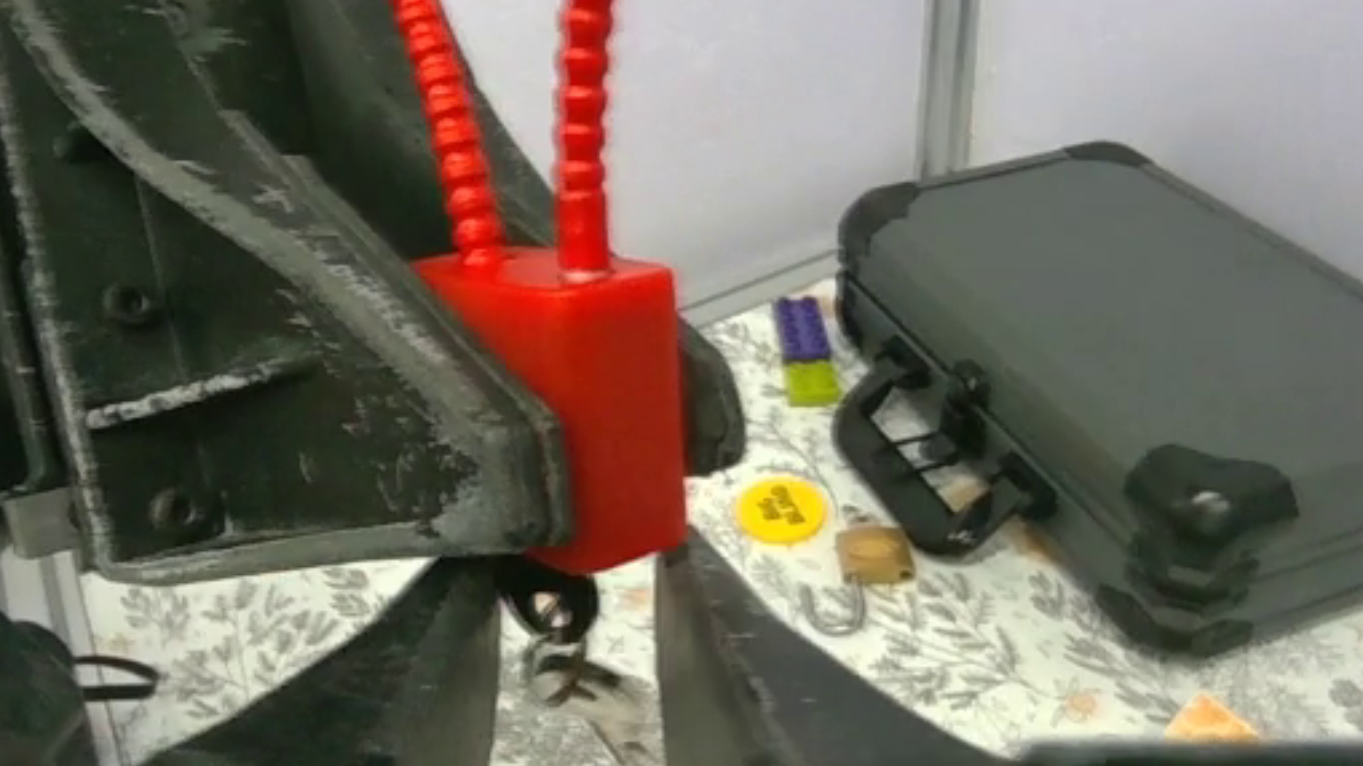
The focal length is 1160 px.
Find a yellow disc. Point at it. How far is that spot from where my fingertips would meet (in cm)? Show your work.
Where the fingertips would meet: pixel (575, 552), depth ≈ 14.9 cm
Yellow disc: pixel (780, 510), depth ≈ 65.5 cm
Ahead = object depth - fingertip depth = 65.5 - 14.9 = 50.6 cm
Right of the fingertips ≈ 11.3 cm
Down from the fingertips ≈ 3.8 cm
Distance = sqrt(ahead^2 + right^2 + down^2) = sqrt(50.6^2 + 11.3^2 + 3.8^2) = 52.0 cm
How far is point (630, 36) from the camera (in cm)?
79.2
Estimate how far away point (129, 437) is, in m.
0.158
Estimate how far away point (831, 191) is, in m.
0.948
